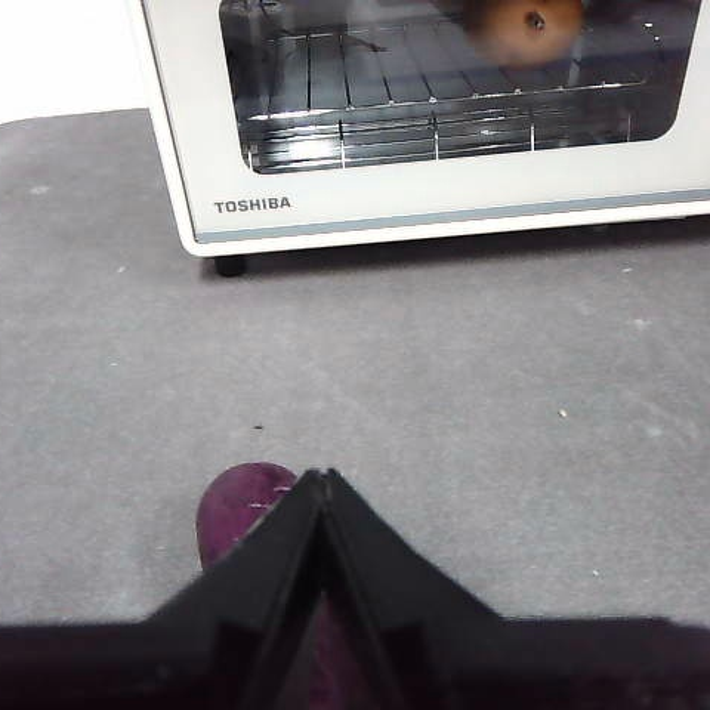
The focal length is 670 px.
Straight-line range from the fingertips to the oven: 26.7 cm.
